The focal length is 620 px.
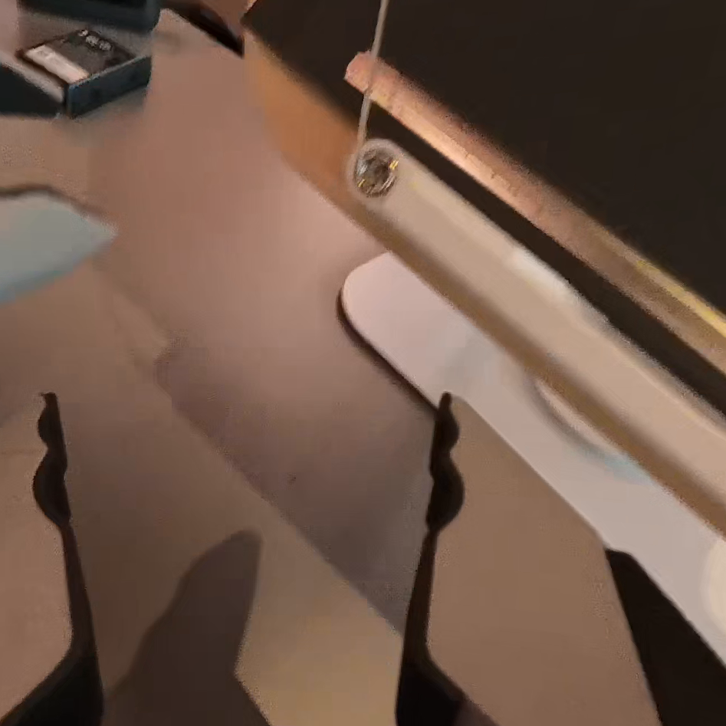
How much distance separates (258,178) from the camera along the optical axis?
1.034 feet

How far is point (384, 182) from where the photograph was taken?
0.171 meters

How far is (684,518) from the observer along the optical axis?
272 millimetres

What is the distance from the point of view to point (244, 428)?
0.215 meters

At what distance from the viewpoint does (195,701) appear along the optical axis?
0.490ft

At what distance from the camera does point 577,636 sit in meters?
0.077

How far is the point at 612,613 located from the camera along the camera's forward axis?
82 millimetres

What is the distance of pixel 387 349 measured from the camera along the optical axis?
10.50 inches
